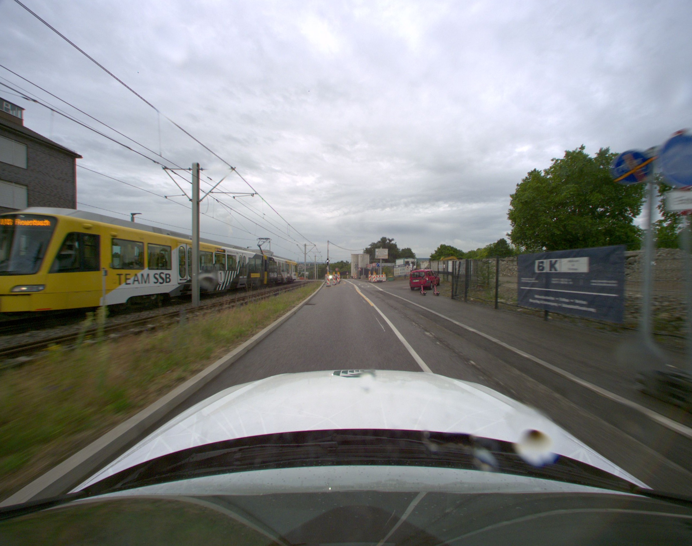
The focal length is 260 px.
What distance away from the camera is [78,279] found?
8.54 m

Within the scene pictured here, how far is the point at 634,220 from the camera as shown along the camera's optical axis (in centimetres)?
4687

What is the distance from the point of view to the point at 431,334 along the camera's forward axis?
6445 millimetres

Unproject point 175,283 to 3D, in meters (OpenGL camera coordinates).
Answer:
(-8.87, -0.60, -13.05)

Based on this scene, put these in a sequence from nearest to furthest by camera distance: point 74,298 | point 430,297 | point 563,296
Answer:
point 563,296 → point 74,298 → point 430,297

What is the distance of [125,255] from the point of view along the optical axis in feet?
42.2

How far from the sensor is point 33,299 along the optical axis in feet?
25.1

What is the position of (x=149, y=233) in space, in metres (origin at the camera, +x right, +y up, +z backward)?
(-8.94, 1.68, -11.49)

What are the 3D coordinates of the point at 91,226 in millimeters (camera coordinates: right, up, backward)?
(-8925, 1538, -8896)

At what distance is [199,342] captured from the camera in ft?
16.5

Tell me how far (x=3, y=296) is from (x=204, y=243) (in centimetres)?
874

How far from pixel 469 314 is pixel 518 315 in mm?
1565

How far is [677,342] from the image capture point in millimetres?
5193

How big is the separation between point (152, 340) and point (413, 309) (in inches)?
345

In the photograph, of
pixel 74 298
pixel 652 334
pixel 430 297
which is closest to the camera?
pixel 652 334

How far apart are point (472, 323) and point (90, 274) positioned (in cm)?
1268

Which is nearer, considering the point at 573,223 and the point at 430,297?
the point at 430,297

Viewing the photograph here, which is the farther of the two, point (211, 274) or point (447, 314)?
point (211, 274)

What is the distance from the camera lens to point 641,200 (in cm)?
4509

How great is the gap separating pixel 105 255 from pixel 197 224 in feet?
16.4

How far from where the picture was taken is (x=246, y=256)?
2197cm

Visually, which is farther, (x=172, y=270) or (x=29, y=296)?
(x=172, y=270)

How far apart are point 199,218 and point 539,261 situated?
15546mm
